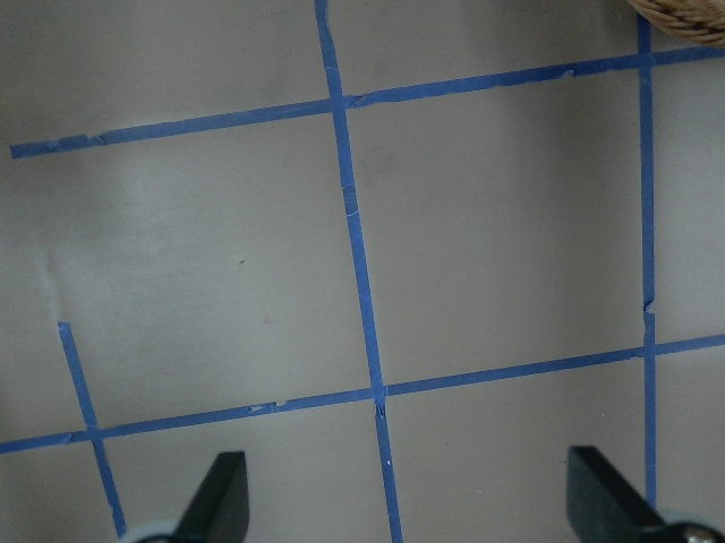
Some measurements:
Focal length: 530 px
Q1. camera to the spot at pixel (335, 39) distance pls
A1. Around 15.2 in

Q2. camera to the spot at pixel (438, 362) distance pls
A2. Around 17.7 in

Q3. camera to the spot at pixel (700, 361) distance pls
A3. Around 18.1 in

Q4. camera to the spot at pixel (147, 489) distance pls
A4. Around 18.3 in

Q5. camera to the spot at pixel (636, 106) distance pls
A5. Around 16.0 in

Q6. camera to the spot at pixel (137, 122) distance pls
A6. Around 15.5 in

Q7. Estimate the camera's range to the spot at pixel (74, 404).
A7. Around 17.5 in

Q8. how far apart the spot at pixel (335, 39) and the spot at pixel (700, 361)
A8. Around 16.1 in

